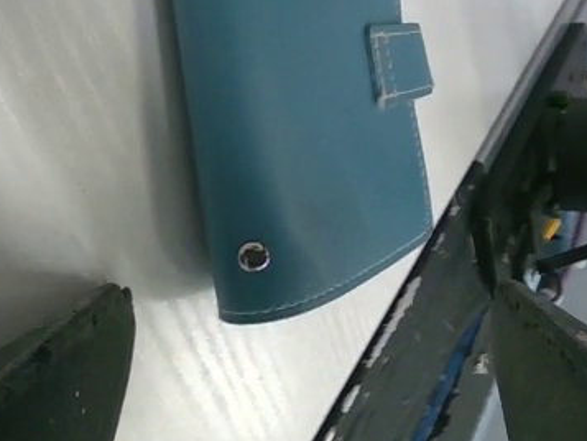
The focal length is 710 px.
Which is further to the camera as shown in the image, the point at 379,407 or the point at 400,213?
the point at 379,407

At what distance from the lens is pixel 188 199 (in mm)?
168

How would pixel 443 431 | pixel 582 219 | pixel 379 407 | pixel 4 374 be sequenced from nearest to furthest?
pixel 4 374 < pixel 379 407 < pixel 443 431 < pixel 582 219

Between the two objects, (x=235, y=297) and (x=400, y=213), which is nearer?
(x=235, y=297)

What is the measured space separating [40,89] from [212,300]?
0.229 feet

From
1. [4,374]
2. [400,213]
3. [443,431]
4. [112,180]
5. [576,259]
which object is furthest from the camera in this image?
[576,259]

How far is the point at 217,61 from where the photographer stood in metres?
0.151

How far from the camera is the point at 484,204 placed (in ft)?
1.052

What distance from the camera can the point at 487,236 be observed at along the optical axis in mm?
322

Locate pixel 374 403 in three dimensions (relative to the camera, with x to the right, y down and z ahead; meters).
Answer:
(0.030, 0.067, 0.260)

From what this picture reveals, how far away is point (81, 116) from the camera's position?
0.140m

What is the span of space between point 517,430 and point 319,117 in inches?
3.19

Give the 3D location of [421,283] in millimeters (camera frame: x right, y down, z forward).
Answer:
(51, 25, 282)

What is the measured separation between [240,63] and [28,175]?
49 millimetres

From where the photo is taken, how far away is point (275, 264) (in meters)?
0.158

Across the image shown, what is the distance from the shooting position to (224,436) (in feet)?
0.620

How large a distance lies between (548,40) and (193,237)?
306 mm

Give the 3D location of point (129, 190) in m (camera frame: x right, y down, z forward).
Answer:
(-0.035, -0.007, 0.153)

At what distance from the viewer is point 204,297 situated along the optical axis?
17.6 centimetres

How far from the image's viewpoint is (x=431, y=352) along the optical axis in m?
0.297

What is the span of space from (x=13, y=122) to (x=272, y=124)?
0.175 feet

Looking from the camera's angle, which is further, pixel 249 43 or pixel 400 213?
pixel 400 213

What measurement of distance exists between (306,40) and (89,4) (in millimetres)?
48
